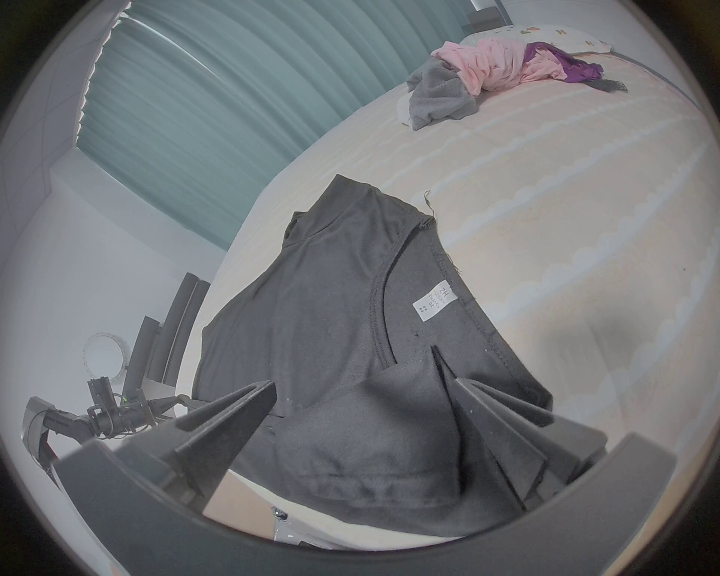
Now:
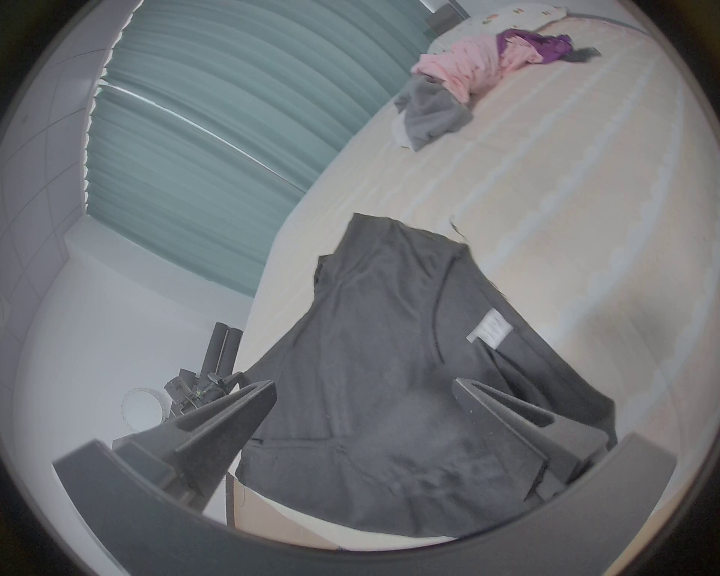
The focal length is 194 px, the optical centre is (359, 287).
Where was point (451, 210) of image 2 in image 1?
[429, 186]
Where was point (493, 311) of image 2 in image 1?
[443, 281]
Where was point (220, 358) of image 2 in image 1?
[186, 310]
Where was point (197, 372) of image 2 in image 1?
[161, 321]
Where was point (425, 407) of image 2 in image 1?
[359, 363]
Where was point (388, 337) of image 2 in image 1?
[340, 294]
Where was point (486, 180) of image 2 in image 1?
[469, 166]
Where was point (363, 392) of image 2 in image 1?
[306, 343]
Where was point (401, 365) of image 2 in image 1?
[346, 321]
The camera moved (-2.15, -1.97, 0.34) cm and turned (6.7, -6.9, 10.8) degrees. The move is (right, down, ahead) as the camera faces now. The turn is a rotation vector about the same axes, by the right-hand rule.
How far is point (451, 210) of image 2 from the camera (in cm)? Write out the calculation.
In image 1: (429, 186)
Lens distortion: too large to triangulate
Estimated depth: about 20.4 cm
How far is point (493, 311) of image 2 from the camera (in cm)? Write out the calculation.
In image 1: (443, 281)
Lens distortion: too large to triangulate
Estimated depth: about 13.0 cm
